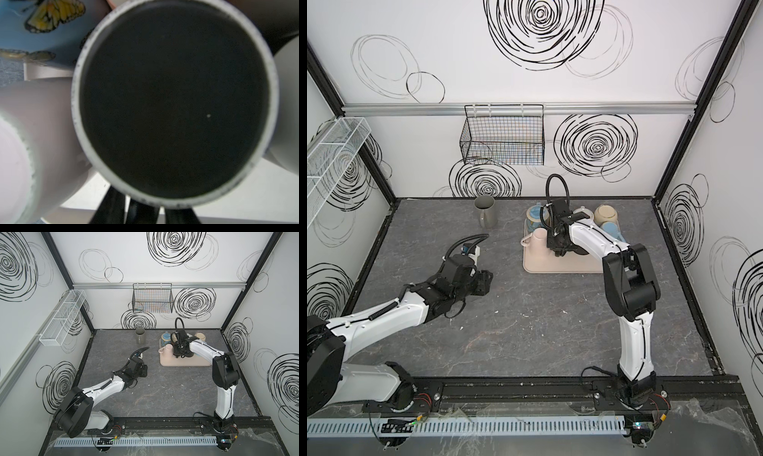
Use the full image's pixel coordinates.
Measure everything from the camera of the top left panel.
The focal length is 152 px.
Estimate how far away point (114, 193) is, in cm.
7.2
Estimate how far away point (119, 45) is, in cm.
6.0
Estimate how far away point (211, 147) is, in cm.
5.8
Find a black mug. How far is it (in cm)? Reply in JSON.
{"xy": [174, 99], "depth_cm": 6.0}
